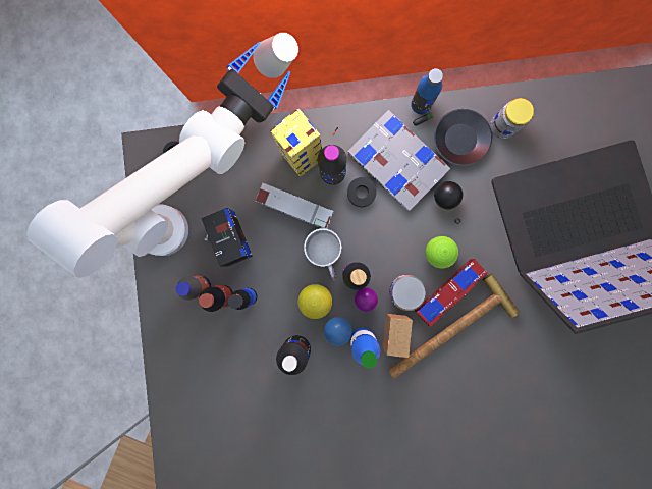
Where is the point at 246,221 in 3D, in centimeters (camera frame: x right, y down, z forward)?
(-19.9, -5.7, 110.2)

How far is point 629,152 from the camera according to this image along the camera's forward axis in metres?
1.069

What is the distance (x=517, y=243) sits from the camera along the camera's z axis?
106.7cm

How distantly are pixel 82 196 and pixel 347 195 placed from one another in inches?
50.05

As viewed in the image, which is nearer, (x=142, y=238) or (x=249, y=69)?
(x=142, y=238)

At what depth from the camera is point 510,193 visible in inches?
42.26

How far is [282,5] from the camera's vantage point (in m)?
1.224

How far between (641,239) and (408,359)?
2.056ft

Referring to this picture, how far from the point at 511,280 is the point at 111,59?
1751mm

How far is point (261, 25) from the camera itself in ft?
4.302

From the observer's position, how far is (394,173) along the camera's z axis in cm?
107.5

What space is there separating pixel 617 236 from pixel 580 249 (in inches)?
3.72

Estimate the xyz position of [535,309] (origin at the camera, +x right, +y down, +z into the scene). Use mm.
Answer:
(507, 157, 1070)

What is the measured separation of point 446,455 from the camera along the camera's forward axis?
106.0 centimetres

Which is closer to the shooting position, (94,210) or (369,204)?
(94,210)

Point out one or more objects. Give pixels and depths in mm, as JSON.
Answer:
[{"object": "hammer", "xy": [459, 325], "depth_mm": 1049}, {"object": "box", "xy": [451, 291], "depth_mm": 1042}]

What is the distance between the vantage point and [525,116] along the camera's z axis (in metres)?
0.984
